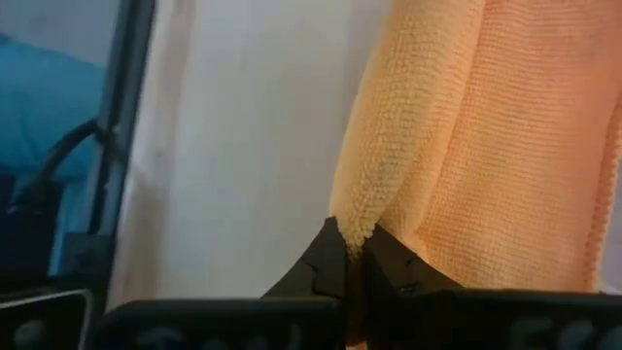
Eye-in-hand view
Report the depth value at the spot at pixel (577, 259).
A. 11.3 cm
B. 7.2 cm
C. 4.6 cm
A.
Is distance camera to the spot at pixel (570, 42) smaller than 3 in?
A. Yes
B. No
B.
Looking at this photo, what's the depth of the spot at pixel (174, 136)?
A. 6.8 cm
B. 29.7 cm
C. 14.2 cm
C.
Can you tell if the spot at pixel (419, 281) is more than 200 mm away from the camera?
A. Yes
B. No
B.
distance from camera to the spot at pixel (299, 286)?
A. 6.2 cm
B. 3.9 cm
A.
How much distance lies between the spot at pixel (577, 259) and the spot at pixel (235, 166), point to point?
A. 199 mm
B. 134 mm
B.
